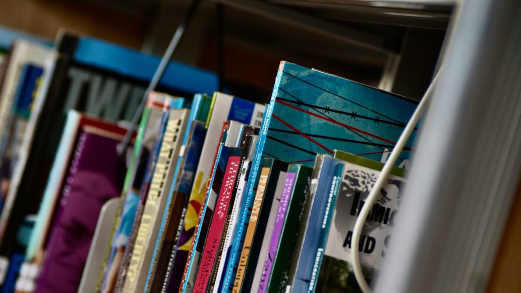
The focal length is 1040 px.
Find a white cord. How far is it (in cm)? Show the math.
Pixel: (380, 184)
Edge pixels: (359, 285), (437, 73)
Span in pixels = sqrt((437 - 359)^2 + (285 - 73)^2) = 226 px
True span: about 16.0 cm
Depth = focal length * true span / span in pixels = 1040 * 16.0 / 226 = 73.6 cm
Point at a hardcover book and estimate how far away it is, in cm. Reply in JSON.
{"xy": [196, 227], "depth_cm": 85.1}
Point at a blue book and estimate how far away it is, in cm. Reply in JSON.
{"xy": [88, 94], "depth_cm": 114.1}
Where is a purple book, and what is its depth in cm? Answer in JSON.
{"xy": [76, 225], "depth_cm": 105.1}
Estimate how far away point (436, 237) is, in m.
0.633
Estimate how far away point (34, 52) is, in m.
1.205
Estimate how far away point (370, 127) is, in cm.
81.3
